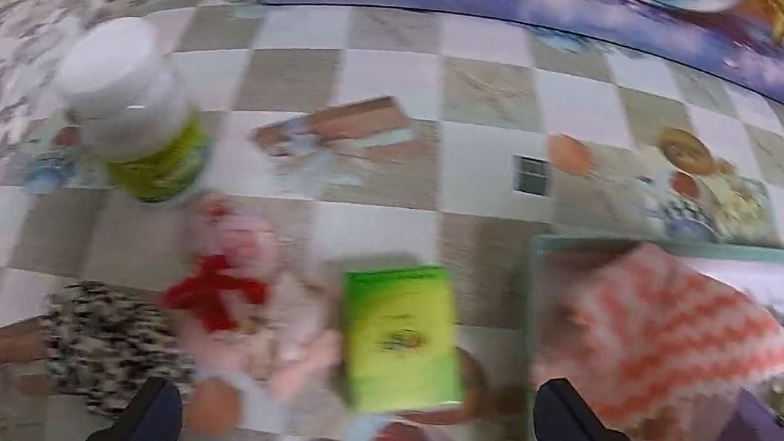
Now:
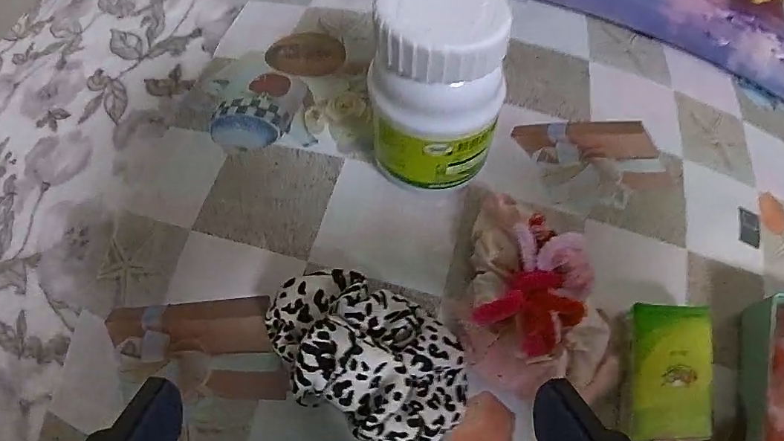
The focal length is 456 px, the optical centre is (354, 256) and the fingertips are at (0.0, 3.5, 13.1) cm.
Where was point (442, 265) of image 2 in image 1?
[173, 266]
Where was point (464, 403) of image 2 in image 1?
[191, 385]
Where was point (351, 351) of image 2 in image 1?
[72, 342]
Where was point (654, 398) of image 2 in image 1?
[368, 366]
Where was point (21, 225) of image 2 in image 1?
out of view
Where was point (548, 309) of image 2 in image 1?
[219, 289]
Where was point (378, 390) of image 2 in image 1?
[96, 373]
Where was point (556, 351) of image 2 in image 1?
[247, 328]
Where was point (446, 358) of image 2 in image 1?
[153, 343]
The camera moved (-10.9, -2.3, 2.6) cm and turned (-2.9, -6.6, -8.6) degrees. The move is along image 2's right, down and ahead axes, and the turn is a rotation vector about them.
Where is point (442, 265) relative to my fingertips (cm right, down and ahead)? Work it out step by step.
Match in image 1: (173, 266)
Lens distortion: small
Corrected for the turn = (173, 266) rotated by (2.9, 6.6, 8.6) degrees = (233, 221)
Shift in x = 233 - 442 = -209 px
Pixels from centre = 233 - 354 = -121 px
Depth = (focal length * move right - pixels from centre * move ahead) / shift = (456 * (-10.9) - (-121) * 2.6) / (-209) = (-4970.4 - (-314.6)) / (-209) = -4655.8 / (-209) = 22.3 cm
Right of the camera = (x - centre x) * depth / focal length = (442 - 354) * 22.3 / 456 = 4.3 cm
Down from the camera = (y - centre y) * depth / focal length = (265 - 256) * 22.3 / 456 = 0.4 cm
Offset = (right, down, depth) - fingertips = (4.3, 0.4, 22.3) - (0.0, 3.5, 13.1) = (4.3, -3.1, 9.2) cm
Is that point where the fingertips would close? no
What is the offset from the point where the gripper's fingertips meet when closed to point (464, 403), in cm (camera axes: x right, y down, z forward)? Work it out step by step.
Match in image 1: (191, 385)
Lens distortion: too large to triangulate
Depth by eye: about 18.2 cm
Right of the camera: about 4.6 cm
Down from the camera: about 6.2 cm
Offset = (right, down, depth) - fingertips = (4.6, 6.2, 18.2) - (0.0, 3.5, 13.1) = (4.6, 2.7, 5.1) cm
Is that point where the fingertips would close? no
